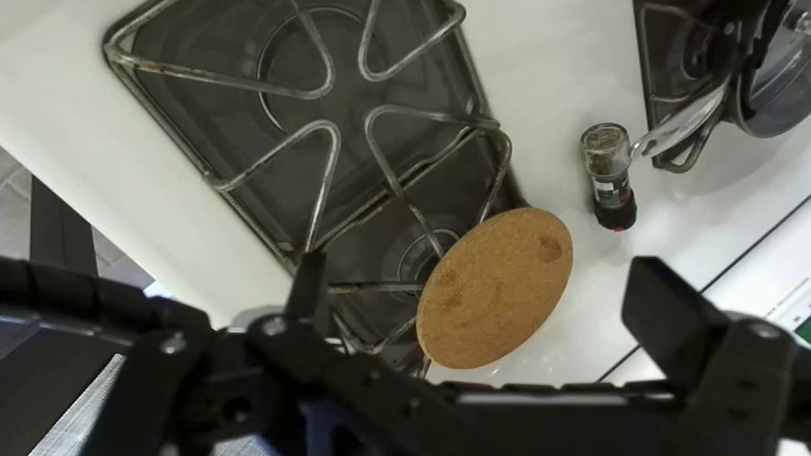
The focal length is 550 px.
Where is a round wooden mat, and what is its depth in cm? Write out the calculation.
Pixel: (493, 291)
Edges: (427, 356), (561, 221)
Size in pixels = sqrt((561 - 427)^2 + (356 - 221)^2) = 190 px
Physical size: about 17.8 cm
Distance = focal length * physical size / size in pixels = 550 * 17.8 / 190 = 51.5 cm
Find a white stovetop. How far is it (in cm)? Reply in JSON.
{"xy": [566, 37], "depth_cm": 48.3}
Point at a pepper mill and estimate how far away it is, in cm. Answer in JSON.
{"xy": [609, 173], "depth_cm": 54.1}
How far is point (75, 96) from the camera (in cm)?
34.4
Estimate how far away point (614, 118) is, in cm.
55.5
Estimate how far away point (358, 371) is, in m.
0.094
